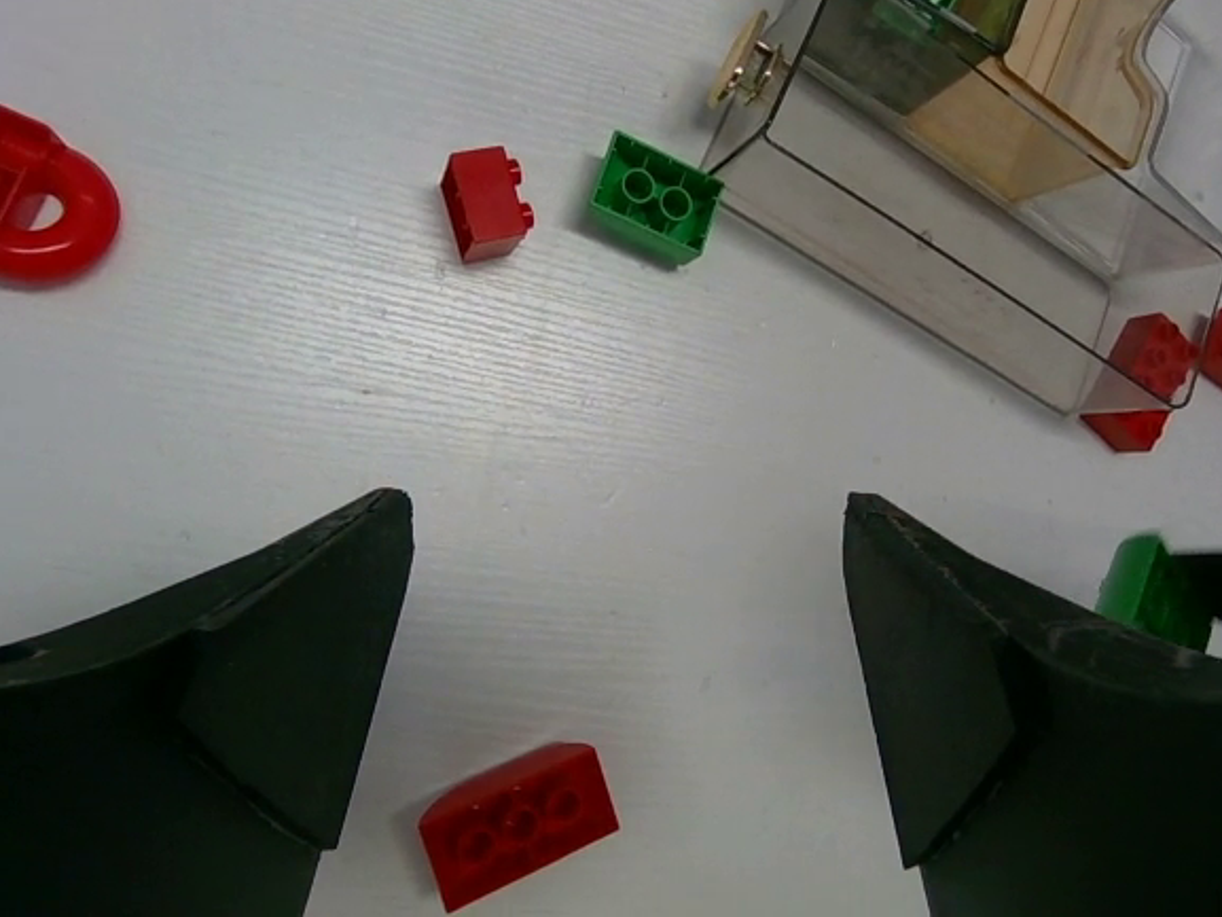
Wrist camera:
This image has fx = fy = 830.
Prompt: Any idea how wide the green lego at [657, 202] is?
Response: 1.8 inches

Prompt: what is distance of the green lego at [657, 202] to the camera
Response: 12.5 inches

